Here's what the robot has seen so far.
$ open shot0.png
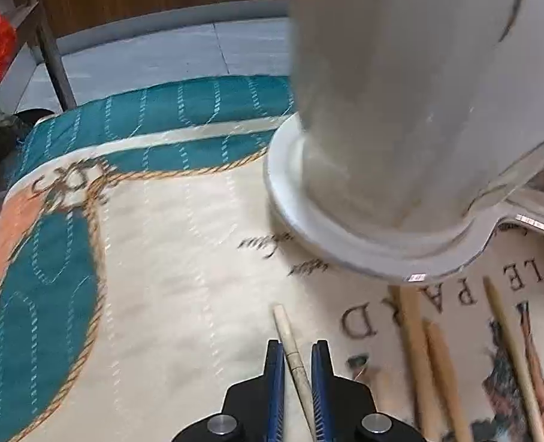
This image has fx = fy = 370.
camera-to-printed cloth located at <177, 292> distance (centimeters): 13.5
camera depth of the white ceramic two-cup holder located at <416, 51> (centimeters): 6.4
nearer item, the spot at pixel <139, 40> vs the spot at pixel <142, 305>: spot at pixel <142, 305>
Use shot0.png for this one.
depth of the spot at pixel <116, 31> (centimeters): 125.8
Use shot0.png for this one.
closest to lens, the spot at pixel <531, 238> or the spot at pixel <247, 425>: spot at pixel <247, 425>
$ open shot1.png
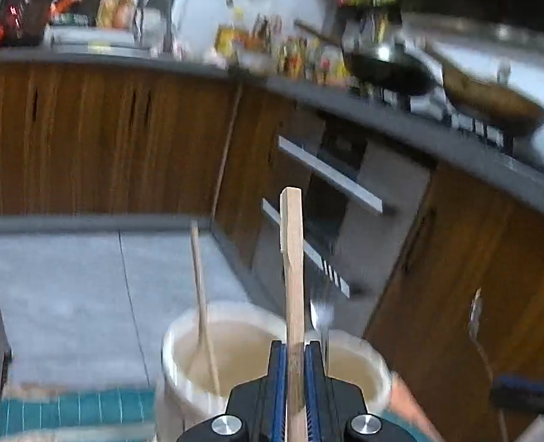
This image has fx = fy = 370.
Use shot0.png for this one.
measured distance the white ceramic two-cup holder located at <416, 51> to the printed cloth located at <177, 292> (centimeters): 11.3
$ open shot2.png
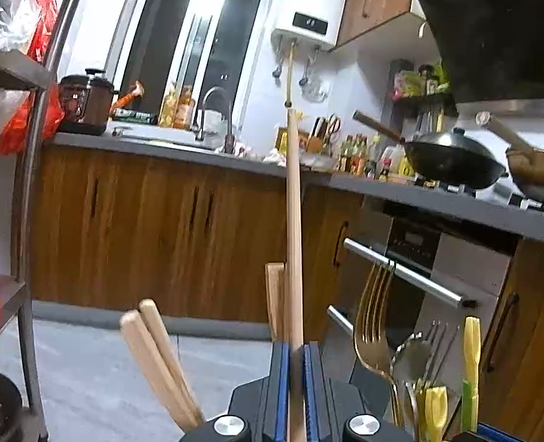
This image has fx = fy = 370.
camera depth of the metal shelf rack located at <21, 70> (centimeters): 46.1
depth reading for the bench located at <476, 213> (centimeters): 60.6
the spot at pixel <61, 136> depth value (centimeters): 123.0
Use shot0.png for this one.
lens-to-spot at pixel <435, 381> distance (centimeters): 11.9
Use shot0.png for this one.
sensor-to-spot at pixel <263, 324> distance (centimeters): 12.9
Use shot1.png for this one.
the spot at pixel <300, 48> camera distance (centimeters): 172.7
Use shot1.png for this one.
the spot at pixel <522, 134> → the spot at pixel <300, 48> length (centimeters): 125.5
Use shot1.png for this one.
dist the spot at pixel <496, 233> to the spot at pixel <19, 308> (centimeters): 133.1
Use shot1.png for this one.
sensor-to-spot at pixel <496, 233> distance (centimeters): 52.9
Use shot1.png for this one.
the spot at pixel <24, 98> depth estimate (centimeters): 112.6
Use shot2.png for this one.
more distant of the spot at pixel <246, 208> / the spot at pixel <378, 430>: spot at pixel <246, 208>
